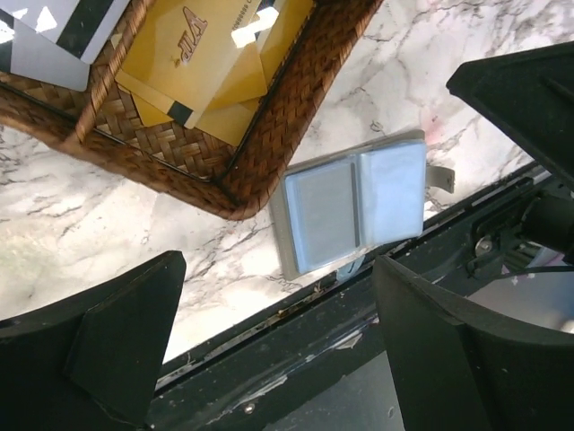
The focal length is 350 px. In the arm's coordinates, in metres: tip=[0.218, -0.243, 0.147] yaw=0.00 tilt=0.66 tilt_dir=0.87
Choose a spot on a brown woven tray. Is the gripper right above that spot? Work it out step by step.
Brown woven tray: at (78, 129)
Going straight down, the gripper lands at: (235, 222)
Offset right in the image: about -0.065 m
Offset up in the image: about 0.054 m
Image right, in the arm's axes = (cos(yaw), sin(yaw)) = (cos(0.00), sin(0.00)) = (1.000, 0.000)
Image up, in the arm's axes = (-sin(yaw), cos(yaw)) = (0.000, 1.000)
Move = offset right * image right + offset up * image up = -0.065 * (1.000, 0.000) + 0.054 * (0.000, 1.000) = (-0.065, 0.054) m
Goal = tip + move = (0.218, -0.243) + (-0.065, 0.054) = (0.153, -0.189) m
Distance to move = sqrt((-0.065)^2 + 0.054^2) = 0.085 m
Lined up (within 0.02 m)? 0.085 >= 0.02, so no
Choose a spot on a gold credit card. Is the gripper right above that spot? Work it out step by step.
Gold credit card: at (184, 53)
Going straight down, the gripper lands at: (235, 222)
Offset right in the image: about -0.003 m
Offset up in the image: about 0.088 m
Image right, in the arm's axes = (cos(yaw), sin(yaw)) = (cos(0.00), sin(0.00)) = (1.000, 0.000)
Image up, in the arm's axes = (-sin(yaw), cos(yaw)) = (0.000, 1.000)
Move = offset right * image right + offset up * image up = -0.003 * (1.000, 0.000) + 0.088 * (0.000, 1.000) = (-0.003, 0.088) m
Goal = tip + move = (0.218, -0.243) + (-0.003, 0.088) = (0.215, -0.155) m
Distance to move = sqrt((-0.003)^2 + 0.088^2) = 0.088 m
Lined up (within 0.02 m)? 0.088 >= 0.02, so no
